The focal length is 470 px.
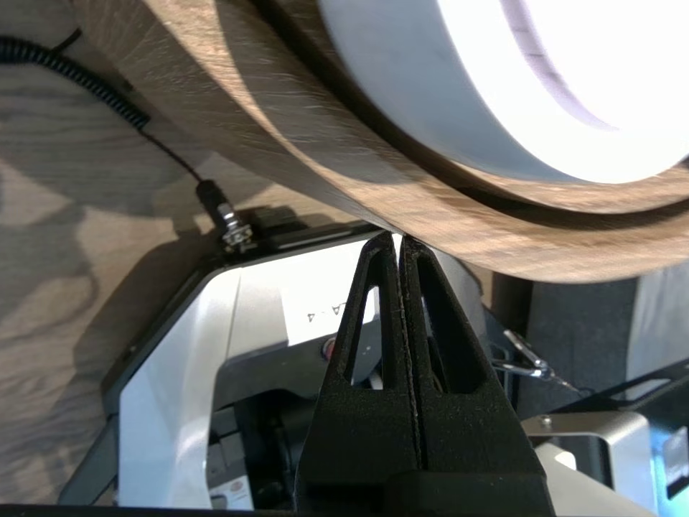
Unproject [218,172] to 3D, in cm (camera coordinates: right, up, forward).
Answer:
(-18.7, 12.8, 70.3)

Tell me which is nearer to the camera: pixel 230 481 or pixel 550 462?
pixel 550 462

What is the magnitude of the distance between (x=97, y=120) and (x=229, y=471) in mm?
485

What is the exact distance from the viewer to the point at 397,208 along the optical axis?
0.457ft

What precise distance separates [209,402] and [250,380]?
4.5 centimetres

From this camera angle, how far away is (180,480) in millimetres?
490

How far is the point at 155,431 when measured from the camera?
467mm

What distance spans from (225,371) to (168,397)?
0.192 ft

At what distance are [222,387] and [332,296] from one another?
0.487 feet

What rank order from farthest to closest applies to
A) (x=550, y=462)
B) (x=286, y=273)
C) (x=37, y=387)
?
(x=37, y=387) → (x=286, y=273) → (x=550, y=462)

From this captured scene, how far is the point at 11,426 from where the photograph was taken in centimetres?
66.7

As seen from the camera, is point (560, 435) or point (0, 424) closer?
point (560, 435)

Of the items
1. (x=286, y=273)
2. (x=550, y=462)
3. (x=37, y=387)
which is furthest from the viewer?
(x=37, y=387)

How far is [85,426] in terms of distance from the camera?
2.314ft

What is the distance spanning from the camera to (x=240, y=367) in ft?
1.59

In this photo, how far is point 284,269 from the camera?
1.580ft

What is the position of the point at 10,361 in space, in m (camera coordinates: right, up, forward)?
(-0.462, -0.143, 0.652)

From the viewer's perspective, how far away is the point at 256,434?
55.8 cm

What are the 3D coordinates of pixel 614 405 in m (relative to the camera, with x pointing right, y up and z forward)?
(0.238, -0.129, 0.398)

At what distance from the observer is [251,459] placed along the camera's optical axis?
1.840ft

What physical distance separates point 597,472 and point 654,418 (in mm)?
81

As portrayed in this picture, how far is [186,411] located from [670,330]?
588 millimetres

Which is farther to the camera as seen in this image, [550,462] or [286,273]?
[286,273]
